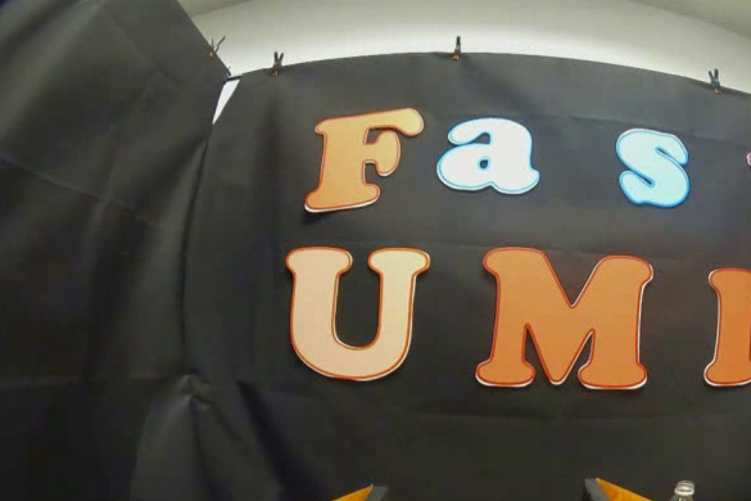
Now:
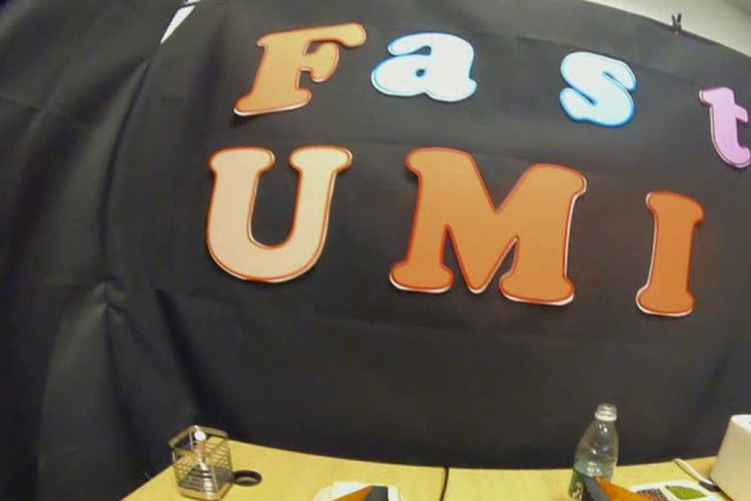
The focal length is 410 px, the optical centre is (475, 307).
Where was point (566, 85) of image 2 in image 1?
[624, 167]
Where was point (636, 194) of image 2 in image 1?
[699, 274]
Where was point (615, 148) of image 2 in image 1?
[676, 229]
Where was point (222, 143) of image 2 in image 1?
[297, 241]
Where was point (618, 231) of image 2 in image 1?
[684, 312]
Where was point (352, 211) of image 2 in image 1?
[434, 312]
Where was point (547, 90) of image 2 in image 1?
[606, 174]
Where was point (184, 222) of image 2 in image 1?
[263, 316]
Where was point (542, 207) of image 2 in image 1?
[614, 298]
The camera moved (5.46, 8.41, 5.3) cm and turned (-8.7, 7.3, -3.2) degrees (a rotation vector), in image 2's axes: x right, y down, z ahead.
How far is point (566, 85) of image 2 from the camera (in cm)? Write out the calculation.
Match in image 1: (624, 167)
Lens distortion: too large to triangulate
Estimated depth ≈ 77.5 cm
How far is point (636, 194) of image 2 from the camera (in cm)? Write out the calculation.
Match in image 1: (699, 274)
Lens distortion: too large to triangulate
Estimated depth ≈ 80.2 cm
